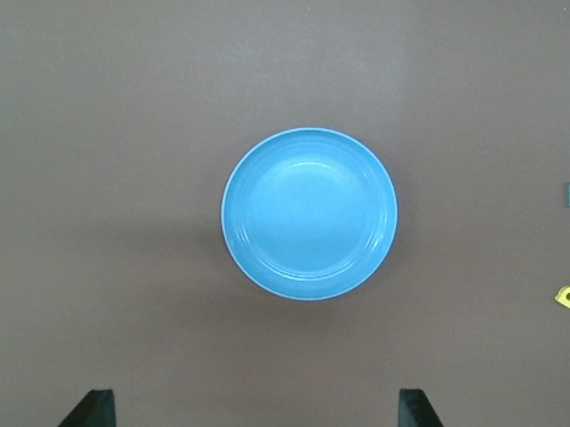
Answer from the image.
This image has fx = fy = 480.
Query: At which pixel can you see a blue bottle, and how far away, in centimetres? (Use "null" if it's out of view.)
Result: null
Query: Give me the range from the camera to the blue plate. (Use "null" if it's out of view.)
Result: roughly 55.9 cm
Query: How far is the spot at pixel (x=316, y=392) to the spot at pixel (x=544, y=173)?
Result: roughly 38.3 cm
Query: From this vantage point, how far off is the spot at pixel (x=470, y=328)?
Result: roughly 59.0 cm
